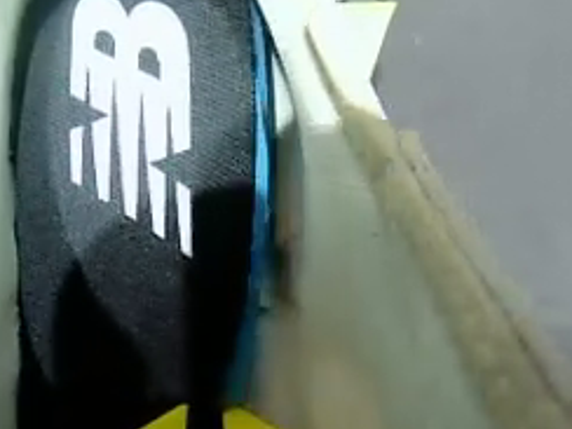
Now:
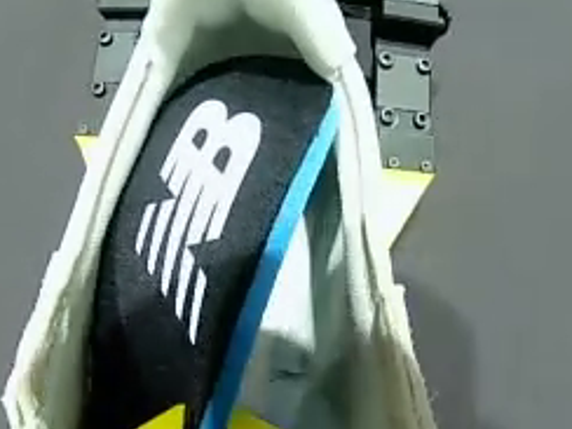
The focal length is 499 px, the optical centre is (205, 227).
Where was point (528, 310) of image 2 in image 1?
[538, 165]
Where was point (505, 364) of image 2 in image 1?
[527, 234]
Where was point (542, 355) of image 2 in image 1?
[566, 215]
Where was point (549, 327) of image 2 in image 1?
[566, 180]
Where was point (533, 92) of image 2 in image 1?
out of view
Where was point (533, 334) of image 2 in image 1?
[550, 192]
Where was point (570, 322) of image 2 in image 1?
out of view
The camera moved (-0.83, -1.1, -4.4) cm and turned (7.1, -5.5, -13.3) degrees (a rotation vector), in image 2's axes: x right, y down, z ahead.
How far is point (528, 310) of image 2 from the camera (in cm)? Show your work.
Match in image 1: (538, 165)
Lens distortion: too large to triangulate
Depth ≈ 17.5 cm
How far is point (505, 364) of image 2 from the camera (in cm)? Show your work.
Match in image 1: (527, 234)
Lens distortion: too large to triangulate
Depth ≈ 17.0 cm
